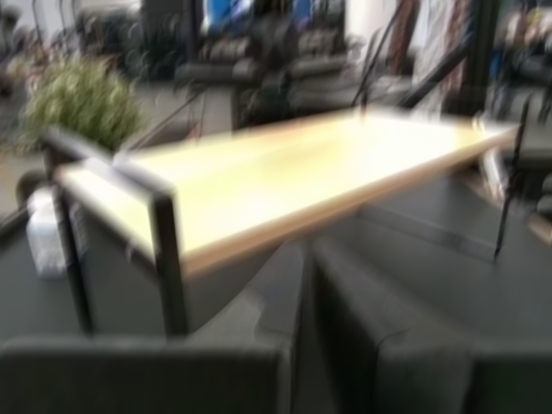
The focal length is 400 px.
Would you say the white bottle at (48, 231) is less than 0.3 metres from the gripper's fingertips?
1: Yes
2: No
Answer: 2: No
